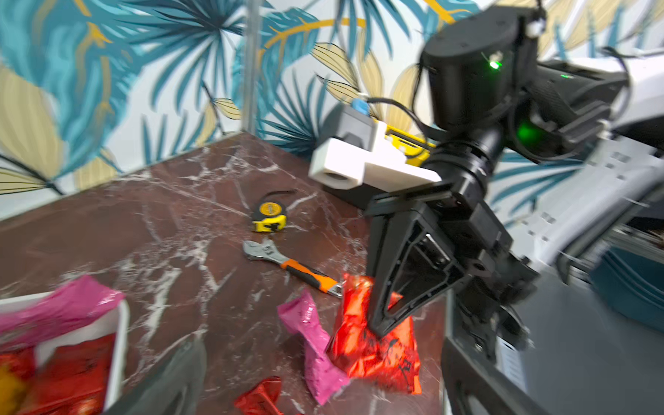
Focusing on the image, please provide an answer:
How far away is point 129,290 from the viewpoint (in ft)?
1.143

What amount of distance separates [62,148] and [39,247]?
0.184 metres

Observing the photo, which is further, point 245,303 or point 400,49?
point 400,49

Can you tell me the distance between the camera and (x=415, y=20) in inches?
23.29

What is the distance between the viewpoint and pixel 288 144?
34.32 inches

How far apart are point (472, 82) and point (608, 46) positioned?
0.614 meters

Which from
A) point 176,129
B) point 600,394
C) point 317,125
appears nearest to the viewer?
point 600,394

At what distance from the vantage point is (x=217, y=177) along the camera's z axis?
1.991 feet

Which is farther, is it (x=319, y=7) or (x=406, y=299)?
(x=319, y=7)

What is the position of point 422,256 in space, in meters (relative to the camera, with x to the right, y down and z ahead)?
(0.067, 0.034, 0.189)

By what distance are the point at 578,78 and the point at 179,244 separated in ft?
1.801

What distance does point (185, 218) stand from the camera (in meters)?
0.480

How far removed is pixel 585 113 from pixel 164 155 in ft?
2.547

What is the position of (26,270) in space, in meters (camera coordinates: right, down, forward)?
(-0.427, 0.082, 0.330)

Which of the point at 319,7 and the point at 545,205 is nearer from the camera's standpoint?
the point at 545,205

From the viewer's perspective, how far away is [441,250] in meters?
0.183

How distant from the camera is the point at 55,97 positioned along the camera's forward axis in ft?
1.323

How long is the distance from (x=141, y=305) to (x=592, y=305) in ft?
3.078

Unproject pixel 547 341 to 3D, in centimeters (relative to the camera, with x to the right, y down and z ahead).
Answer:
(41.3, 24.1, 49.5)

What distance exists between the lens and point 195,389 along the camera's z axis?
0.088 m

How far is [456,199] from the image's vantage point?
6.65 inches

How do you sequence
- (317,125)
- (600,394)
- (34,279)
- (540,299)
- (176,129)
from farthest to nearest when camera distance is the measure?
(317,125) → (176,129) → (540,299) → (600,394) → (34,279)

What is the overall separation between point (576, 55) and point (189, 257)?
2.796 feet
